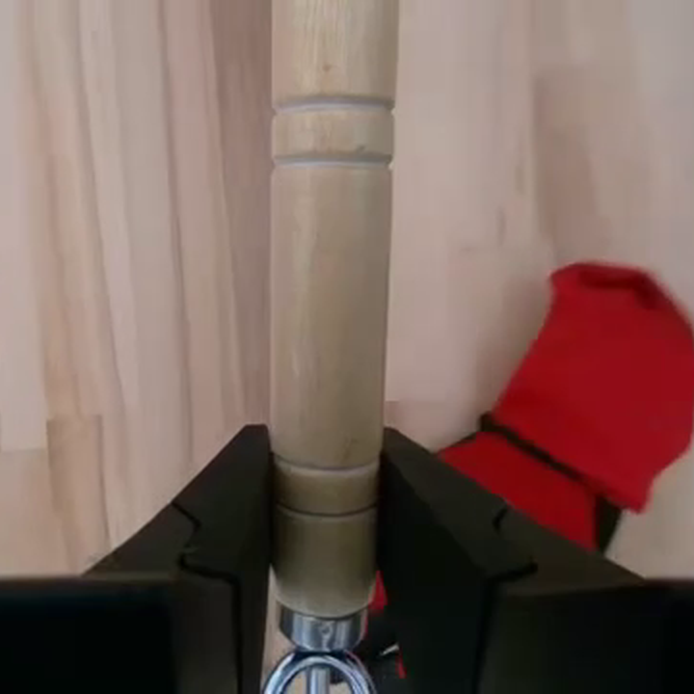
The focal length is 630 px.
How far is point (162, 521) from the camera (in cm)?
7.1
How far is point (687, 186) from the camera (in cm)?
26.4
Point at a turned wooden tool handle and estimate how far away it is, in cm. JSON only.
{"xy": [334, 35], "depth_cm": 8.3}
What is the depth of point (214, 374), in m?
0.279
